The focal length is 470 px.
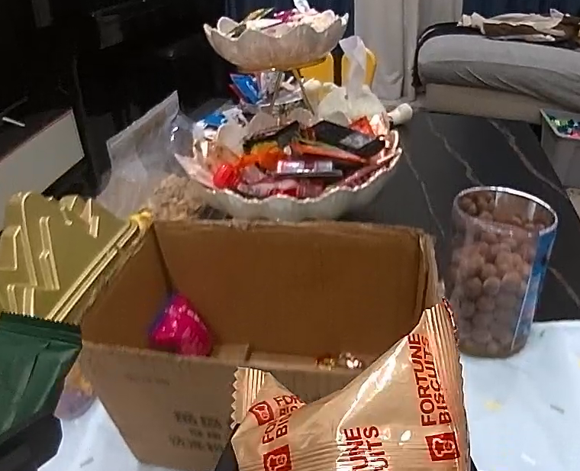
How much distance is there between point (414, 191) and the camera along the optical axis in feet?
2.350

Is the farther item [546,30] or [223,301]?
[546,30]

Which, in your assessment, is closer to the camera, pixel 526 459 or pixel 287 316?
pixel 526 459

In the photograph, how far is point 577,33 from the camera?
1815mm

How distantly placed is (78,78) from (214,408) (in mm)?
1715

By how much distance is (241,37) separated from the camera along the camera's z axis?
55.3cm

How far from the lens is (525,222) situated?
0.417 m

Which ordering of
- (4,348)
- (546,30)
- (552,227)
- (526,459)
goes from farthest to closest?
(546,30), (552,227), (526,459), (4,348)

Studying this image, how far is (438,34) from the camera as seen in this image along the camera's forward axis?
1963 mm

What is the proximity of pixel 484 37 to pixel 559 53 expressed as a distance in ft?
1.103

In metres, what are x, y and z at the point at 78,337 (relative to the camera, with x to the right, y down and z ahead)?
(-0.086, 0.038, 0.174)

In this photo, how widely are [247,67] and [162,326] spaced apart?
1.217 feet

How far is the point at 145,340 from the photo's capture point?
378 mm

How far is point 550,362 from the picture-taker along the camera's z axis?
0.397 m

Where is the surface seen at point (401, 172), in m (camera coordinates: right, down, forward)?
(0.186, -0.108, 0.775)

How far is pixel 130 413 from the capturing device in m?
0.306

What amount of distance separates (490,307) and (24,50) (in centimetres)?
190.7
